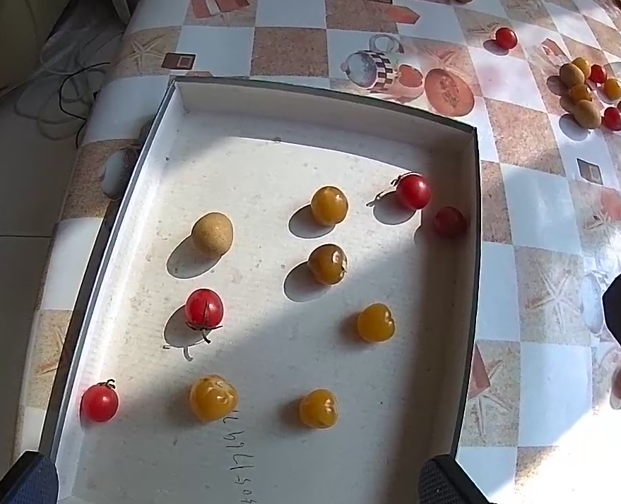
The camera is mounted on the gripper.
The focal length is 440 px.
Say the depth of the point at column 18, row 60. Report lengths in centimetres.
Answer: About 84.8 centimetres
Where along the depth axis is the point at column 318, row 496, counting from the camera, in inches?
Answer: About 8.4 inches
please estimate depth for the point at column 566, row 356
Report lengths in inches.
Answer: About 10.0 inches
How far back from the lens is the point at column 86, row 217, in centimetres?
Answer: About 27.1 centimetres
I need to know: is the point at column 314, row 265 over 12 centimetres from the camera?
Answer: Yes
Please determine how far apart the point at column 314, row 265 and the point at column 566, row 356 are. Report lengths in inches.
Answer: About 7.2 inches
